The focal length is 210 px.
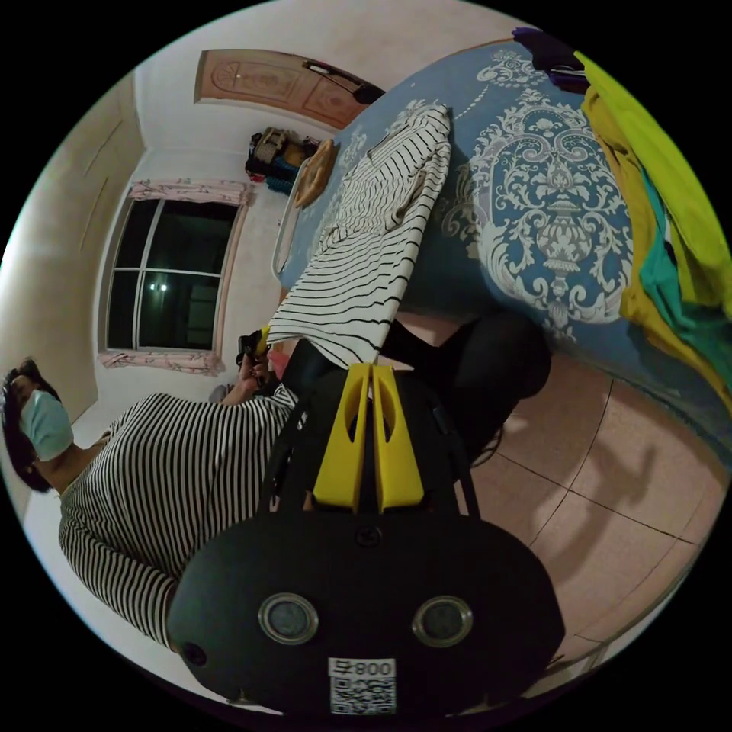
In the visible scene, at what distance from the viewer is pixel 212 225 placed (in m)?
3.333

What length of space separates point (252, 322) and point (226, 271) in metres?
1.324

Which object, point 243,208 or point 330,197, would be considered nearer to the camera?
point 330,197

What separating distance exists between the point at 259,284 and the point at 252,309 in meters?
0.577

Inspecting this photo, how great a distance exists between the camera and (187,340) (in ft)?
12.819

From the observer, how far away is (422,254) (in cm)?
51.7

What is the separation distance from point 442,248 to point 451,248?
0.095ft

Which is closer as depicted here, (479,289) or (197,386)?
(479,289)

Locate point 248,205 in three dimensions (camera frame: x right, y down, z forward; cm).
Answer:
(-265.7, -376.4, 345.4)

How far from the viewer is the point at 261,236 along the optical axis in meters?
3.911

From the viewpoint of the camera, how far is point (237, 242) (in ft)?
12.005

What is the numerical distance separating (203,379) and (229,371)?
2.115ft

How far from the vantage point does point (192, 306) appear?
376.0 centimetres

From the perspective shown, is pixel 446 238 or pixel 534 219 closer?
pixel 534 219

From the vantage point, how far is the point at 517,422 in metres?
0.996

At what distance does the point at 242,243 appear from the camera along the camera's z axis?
3.733 m

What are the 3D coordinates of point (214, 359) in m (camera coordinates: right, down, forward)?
(-3.451, -0.341, 4.098)
